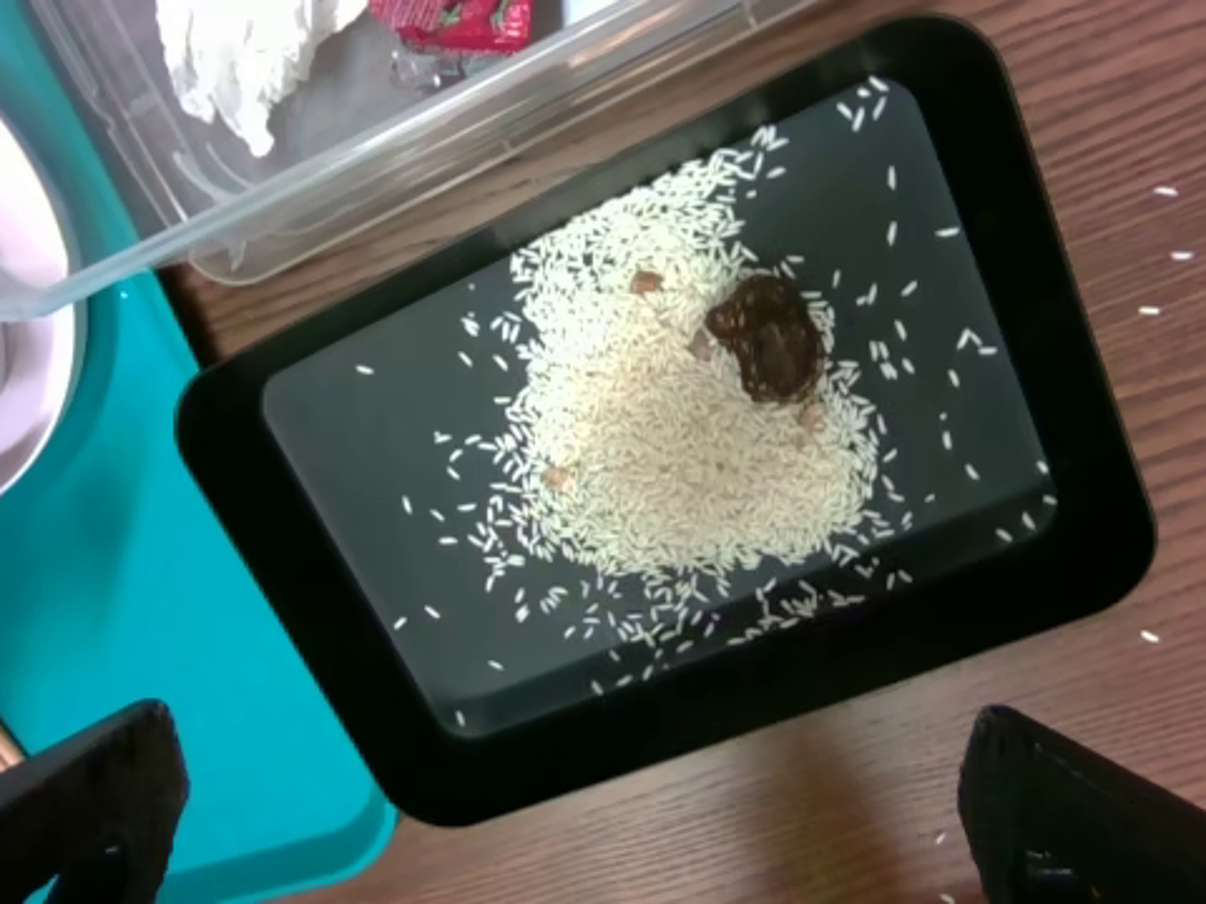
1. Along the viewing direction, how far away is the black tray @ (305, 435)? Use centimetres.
30.3
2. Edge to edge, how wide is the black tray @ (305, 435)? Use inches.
7.6
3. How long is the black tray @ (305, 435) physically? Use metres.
0.274
